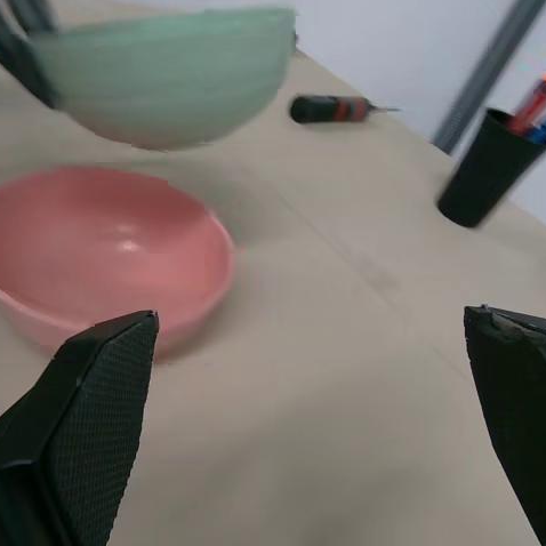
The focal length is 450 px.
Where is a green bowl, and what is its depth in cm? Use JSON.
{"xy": [165, 82], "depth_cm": 20.7}
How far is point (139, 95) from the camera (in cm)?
20.8
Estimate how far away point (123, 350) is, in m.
0.081
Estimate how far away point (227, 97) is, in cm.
22.6
